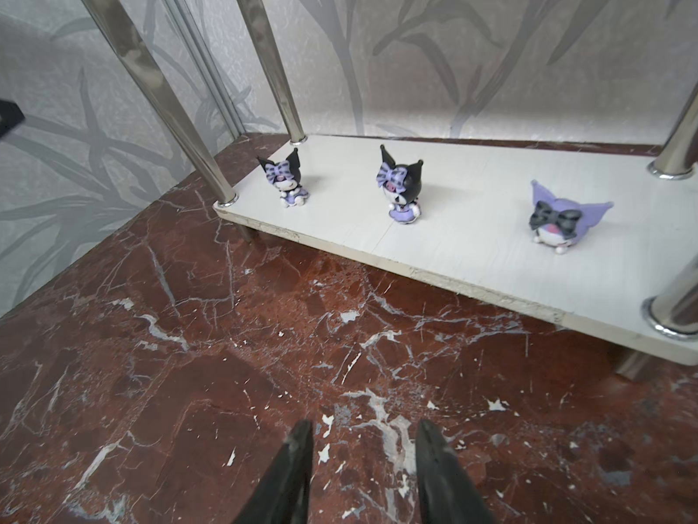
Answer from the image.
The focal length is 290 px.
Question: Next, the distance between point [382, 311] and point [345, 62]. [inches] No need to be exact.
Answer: about 19 inches

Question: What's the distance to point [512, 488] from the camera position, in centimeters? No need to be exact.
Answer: about 19 centimeters

